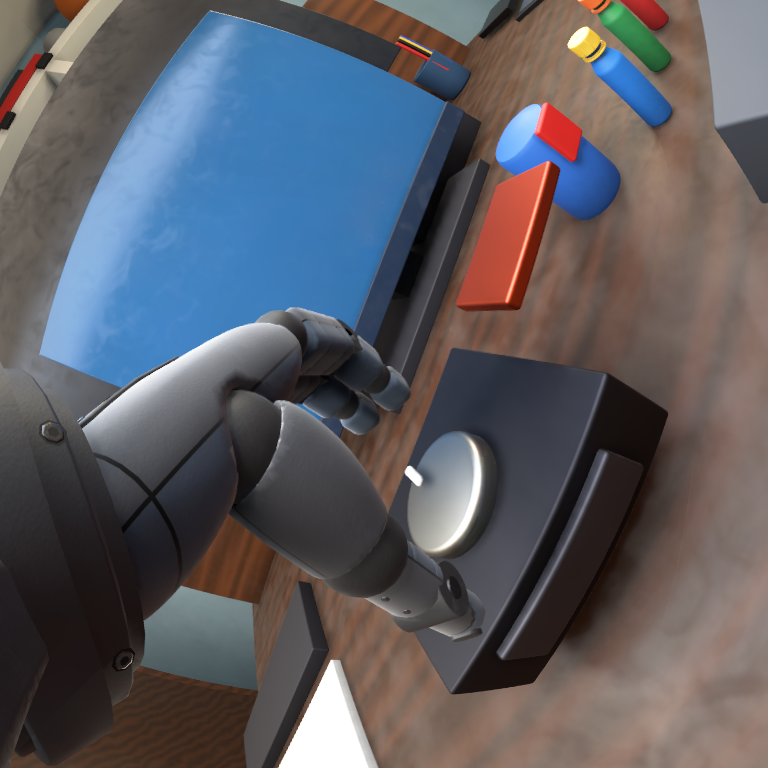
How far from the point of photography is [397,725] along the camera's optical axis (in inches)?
9.56

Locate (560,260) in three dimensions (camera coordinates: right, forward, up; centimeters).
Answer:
(13.5, 27.3, 9.4)

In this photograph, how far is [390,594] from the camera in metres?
0.087

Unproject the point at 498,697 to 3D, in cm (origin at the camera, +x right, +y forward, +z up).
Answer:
(6.9, 17.9, -18.8)

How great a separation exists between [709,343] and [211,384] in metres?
0.204

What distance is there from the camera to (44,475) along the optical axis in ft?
0.107

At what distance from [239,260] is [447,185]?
0.313m

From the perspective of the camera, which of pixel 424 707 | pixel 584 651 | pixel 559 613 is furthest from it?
pixel 424 707

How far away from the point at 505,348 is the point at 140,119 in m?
0.485

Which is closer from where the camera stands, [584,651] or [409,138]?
[584,651]

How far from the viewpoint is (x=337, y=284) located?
0.445 metres

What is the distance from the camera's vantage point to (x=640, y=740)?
96 mm

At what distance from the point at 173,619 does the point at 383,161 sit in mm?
1885

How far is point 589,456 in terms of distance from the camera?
0.401 ft

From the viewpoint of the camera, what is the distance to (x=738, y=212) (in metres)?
0.134

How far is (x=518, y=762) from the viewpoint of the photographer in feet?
0.460

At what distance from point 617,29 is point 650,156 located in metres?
0.111

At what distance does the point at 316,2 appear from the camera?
655 millimetres

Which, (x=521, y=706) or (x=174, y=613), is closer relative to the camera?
(x=521, y=706)

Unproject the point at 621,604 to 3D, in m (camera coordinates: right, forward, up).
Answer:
(0.112, 0.144, -0.104)

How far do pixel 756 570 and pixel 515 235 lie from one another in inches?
6.76

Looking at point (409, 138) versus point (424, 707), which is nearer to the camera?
point (424, 707)

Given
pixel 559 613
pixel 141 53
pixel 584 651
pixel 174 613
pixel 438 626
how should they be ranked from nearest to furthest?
pixel 438 626, pixel 559 613, pixel 584 651, pixel 141 53, pixel 174 613
